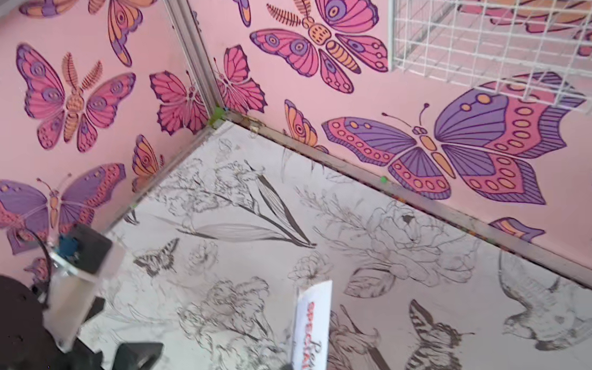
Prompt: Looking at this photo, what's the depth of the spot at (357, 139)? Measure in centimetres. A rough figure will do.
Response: 64

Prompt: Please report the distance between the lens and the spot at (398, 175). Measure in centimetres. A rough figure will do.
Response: 63

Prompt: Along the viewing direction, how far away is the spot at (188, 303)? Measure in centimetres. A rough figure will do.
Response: 53

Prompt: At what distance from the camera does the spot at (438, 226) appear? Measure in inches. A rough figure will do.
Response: 22

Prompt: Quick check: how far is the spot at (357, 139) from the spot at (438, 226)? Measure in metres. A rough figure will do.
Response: 0.17

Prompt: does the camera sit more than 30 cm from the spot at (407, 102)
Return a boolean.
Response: True

